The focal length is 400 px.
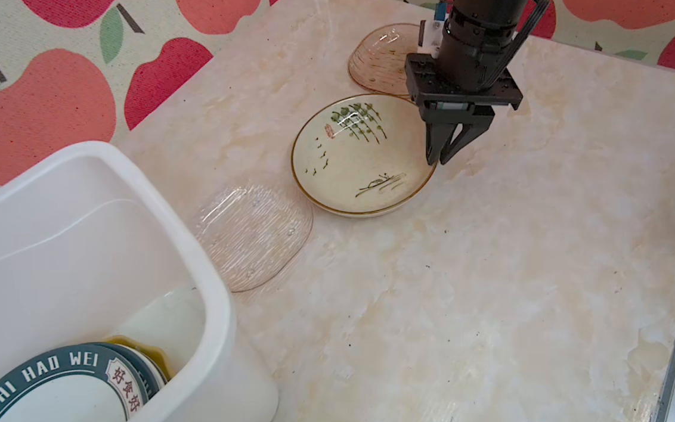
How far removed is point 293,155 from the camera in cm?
50.1

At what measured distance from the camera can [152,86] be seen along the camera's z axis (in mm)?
657

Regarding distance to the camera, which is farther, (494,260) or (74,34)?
(74,34)

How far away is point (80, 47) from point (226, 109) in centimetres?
19.0

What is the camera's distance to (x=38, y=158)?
1.851 ft

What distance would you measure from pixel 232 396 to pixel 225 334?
0.07 metres

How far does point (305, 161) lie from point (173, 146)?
8.23 inches

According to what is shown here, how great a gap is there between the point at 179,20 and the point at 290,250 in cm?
41.9

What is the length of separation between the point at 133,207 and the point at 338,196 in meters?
0.22

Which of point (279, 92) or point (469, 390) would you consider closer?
point (469, 390)

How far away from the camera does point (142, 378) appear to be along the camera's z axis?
0.36 meters

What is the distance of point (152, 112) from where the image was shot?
2.111ft

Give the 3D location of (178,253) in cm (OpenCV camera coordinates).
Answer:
(-9.7, 2.6, 25.4)

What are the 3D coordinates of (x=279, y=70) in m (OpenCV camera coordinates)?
(-0.088, -0.201, 0.645)

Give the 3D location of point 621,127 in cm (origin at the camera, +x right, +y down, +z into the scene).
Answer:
(34.2, -9.3, 46.3)

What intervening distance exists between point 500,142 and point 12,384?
552 millimetres

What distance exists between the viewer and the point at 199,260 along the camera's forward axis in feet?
0.81

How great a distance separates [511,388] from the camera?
331 mm

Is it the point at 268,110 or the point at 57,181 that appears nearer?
the point at 57,181

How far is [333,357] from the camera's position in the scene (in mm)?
379

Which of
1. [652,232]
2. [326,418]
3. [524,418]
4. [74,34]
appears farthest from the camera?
[74,34]

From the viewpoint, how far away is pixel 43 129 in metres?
0.56

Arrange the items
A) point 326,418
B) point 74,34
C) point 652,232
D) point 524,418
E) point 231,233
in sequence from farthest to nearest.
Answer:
point 74,34, point 231,233, point 652,232, point 326,418, point 524,418
